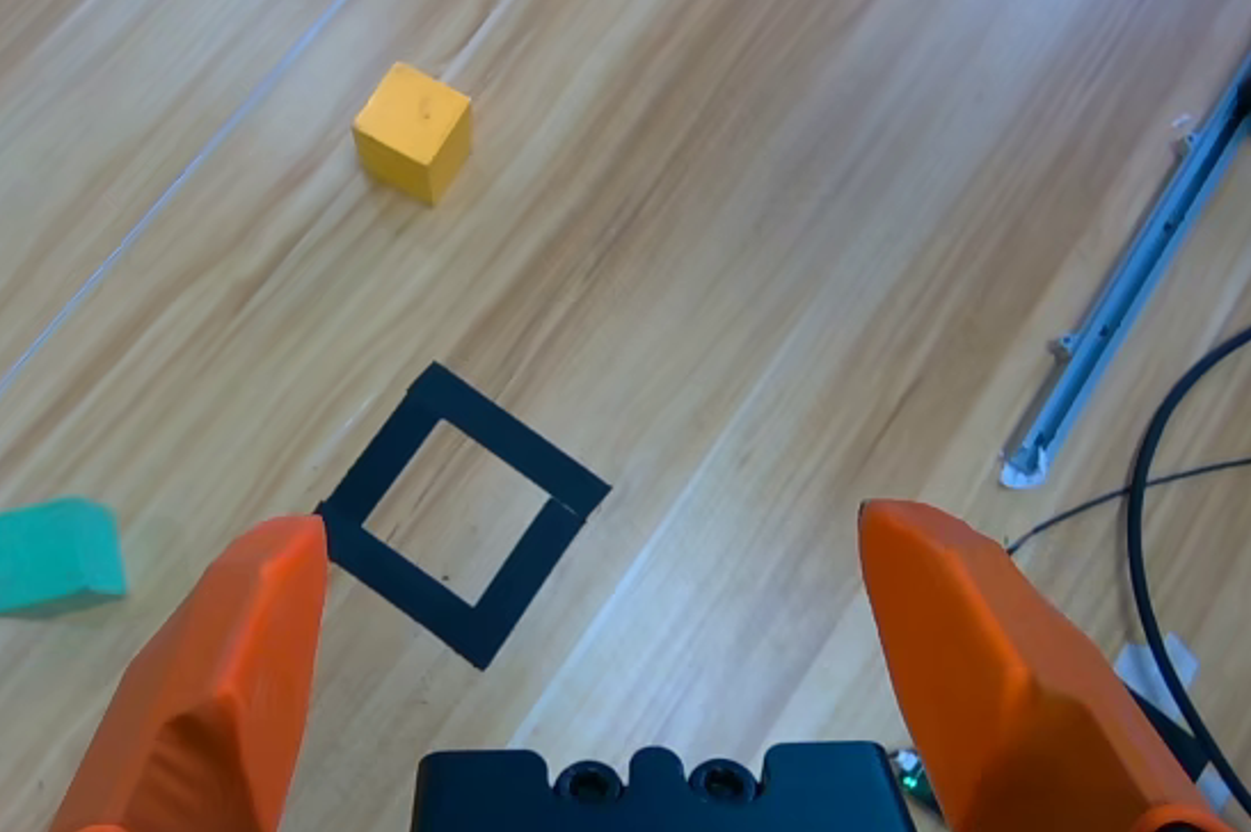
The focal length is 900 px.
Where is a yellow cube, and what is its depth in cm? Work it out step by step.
Position in the image: (412, 129)
Edge pixels: (388, 181), (440, 82)
Size in pixels = √((440 - 388)² + (181 - 82)²) = 112 px
True size ≈ 5.0 cm
Distance from the camera = focal length · true size / size in pixels = 900 · 5.0 / 112 = 40.2 cm
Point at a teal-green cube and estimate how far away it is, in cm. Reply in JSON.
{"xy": [46, 554], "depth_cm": 35.7}
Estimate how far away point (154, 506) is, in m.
0.404
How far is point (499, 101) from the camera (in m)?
0.448
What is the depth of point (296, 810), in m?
0.382
